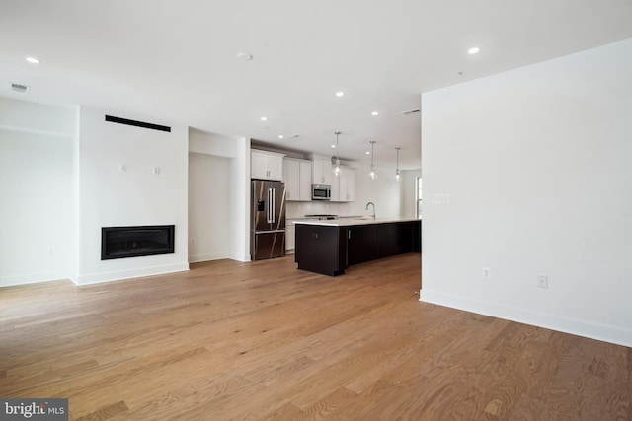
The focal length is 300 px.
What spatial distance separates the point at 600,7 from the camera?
2.19 metres

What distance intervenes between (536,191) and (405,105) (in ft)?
6.85

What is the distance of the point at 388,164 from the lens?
9953 millimetres

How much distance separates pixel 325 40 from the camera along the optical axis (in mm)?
2682

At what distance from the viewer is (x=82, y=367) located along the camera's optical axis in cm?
220

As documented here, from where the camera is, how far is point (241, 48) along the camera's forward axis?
283 cm

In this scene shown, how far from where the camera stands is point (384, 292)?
4.15m

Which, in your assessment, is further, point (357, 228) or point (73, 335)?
point (357, 228)

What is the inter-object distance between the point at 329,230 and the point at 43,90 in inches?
173

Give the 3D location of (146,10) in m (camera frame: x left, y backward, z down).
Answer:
(1.27, -2.27, -1.50)

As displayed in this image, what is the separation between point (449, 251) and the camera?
3609 mm

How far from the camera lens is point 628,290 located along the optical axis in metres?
2.60

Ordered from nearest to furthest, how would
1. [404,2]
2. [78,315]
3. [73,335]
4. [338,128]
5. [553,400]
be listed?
[553,400] → [404,2] → [73,335] → [78,315] → [338,128]

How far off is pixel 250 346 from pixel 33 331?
2.14 metres

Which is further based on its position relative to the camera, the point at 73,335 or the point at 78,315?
the point at 78,315

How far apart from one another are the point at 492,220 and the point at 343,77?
2.29 metres

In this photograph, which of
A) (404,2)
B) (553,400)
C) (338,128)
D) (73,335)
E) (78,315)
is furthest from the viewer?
(338,128)

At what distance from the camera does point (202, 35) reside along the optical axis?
260cm

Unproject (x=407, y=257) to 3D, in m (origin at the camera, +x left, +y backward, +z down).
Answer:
(-2.08, -6.90, 1.08)

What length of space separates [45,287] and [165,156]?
8.64ft

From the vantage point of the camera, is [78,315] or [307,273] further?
[307,273]

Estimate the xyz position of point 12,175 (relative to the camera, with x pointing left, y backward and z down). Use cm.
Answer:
(454, -452, -52)

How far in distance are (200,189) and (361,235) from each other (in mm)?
3559
